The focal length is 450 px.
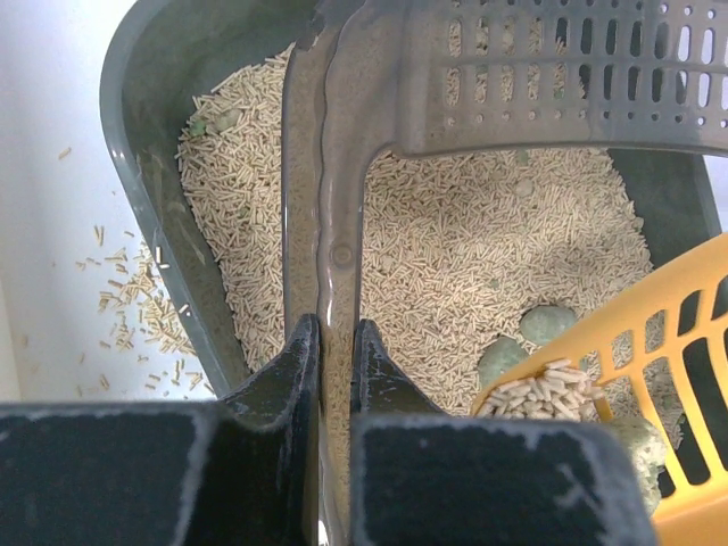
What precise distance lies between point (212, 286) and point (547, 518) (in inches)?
8.09

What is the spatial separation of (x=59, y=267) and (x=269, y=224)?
0.12 m

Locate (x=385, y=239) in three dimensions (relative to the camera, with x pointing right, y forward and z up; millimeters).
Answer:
(13, 253, 21)

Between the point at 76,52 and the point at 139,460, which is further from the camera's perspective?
the point at 76,52

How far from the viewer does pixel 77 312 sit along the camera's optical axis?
0.793 feet

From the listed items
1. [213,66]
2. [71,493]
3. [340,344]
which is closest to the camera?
[71,493]

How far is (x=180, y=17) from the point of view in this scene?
0.598 feet

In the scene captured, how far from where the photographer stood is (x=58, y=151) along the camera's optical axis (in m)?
0.23

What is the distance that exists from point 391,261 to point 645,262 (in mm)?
155

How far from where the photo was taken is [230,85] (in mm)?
232

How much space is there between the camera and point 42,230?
0.23 metres

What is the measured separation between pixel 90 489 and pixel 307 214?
11.1 centimetres

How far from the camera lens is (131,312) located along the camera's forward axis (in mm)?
247

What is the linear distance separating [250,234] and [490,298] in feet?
0.47

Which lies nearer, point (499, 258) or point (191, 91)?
point (191, 91)

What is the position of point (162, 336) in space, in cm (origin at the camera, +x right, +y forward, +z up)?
(-11.3, 25.1, -3.4)

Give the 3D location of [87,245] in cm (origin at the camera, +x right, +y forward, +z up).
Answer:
(-14.9, 23.9, 1.7)

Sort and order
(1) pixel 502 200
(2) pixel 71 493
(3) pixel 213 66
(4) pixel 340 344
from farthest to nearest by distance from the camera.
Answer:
(1) pixel 502 200
(3) pixel 213 66
(4) pixel 340 344
(2) pixel 71 493

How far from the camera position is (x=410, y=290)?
0.838ft

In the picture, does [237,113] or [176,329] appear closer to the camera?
[237,113]

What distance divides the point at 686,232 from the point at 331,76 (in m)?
0.22

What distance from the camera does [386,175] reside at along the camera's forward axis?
0.806ft

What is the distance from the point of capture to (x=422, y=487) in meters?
0.03
